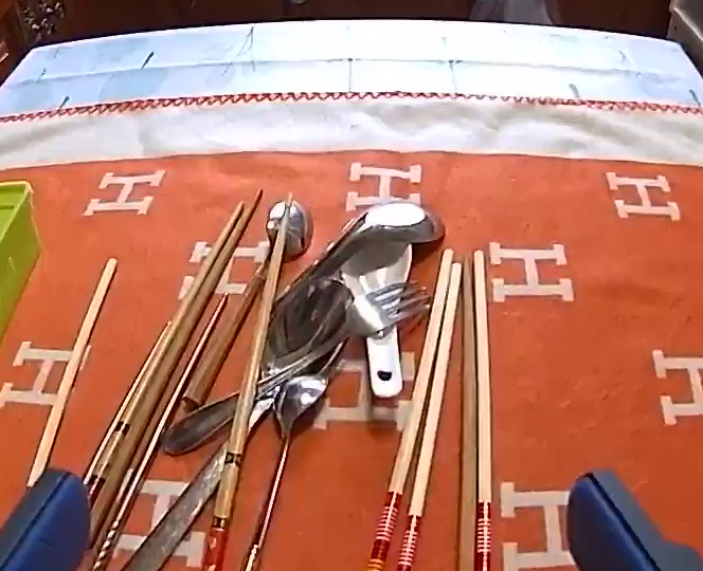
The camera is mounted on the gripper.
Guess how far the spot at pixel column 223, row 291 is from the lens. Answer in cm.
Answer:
approx. 35.5 centimeters
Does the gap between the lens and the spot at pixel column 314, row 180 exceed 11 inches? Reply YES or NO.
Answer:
YES
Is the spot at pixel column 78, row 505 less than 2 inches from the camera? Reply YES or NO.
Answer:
NO
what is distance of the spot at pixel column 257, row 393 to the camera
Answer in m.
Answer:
approx. 0.301 meters
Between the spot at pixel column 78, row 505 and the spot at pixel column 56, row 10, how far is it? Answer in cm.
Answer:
approx. 90.2 centimeters
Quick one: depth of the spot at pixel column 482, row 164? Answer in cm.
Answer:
approx. 41.8 centimeters
